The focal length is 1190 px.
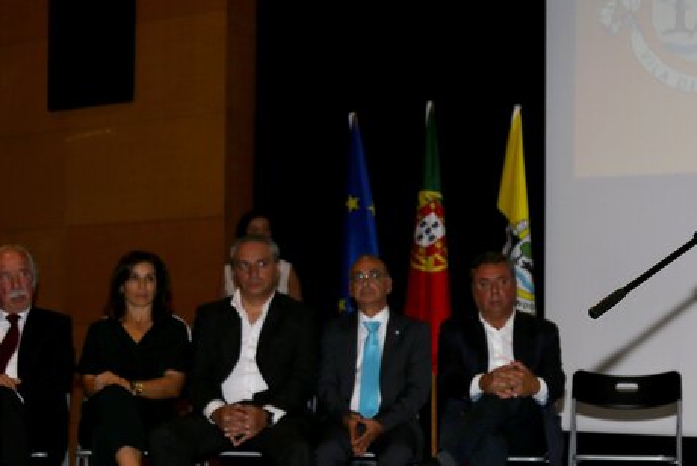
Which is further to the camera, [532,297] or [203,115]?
[203,115]

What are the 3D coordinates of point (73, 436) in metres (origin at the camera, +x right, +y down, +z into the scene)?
(-1.60, 1.20, 7.27)

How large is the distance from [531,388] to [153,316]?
5.35 ft

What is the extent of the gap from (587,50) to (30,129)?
3788 mm

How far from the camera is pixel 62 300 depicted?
7.52m

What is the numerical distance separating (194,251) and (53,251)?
3.63 ft

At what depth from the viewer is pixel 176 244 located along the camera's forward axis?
7.05 m

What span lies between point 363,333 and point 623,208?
1395 mm

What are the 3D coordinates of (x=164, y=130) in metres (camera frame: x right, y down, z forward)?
(-1.05, -0.59, 7.19)

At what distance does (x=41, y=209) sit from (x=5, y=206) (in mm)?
308

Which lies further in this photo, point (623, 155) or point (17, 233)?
point (17, 233)

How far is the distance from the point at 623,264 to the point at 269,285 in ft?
5.39

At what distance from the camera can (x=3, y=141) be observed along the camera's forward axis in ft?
26.0

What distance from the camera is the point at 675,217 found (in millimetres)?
5253

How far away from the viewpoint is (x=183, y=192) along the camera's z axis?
705 centimetres

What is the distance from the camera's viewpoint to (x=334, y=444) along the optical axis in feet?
15.1

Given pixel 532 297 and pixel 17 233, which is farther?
pixel 17 233

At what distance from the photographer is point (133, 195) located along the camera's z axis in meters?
7.26

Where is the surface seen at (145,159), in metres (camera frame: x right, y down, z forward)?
(-1.16, -0.42, 7.23)

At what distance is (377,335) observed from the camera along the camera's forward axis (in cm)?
494

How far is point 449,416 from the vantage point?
4.73 m
